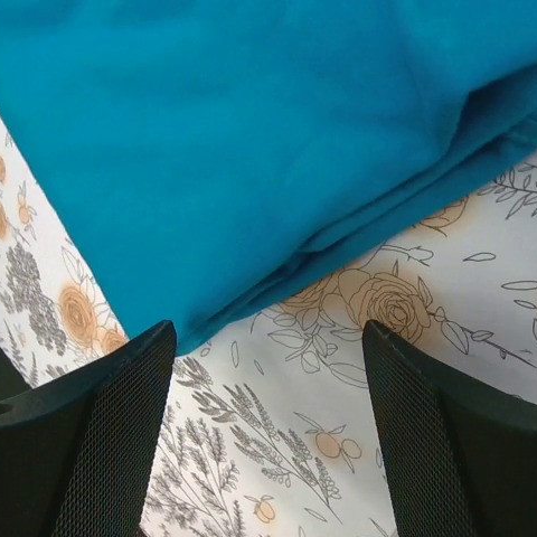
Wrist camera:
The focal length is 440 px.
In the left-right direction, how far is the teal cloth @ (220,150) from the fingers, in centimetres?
Left 1.5 cm
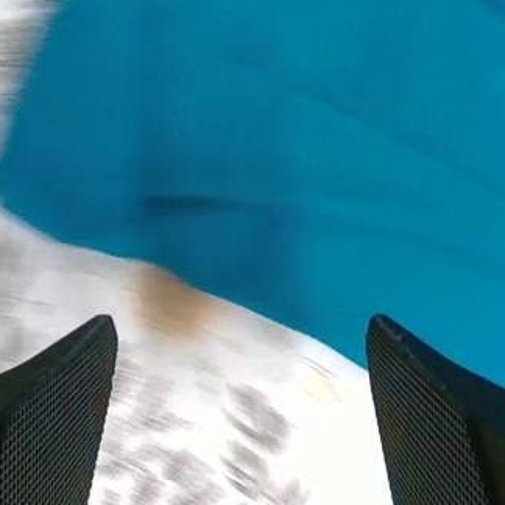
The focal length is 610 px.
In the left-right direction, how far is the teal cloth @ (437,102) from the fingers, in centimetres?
Right 6.7 cm
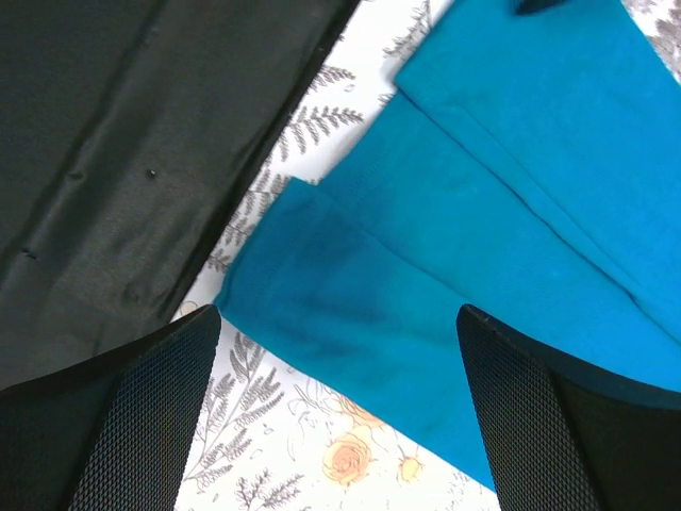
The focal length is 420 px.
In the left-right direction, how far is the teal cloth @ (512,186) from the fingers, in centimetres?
Right 9.2 cm
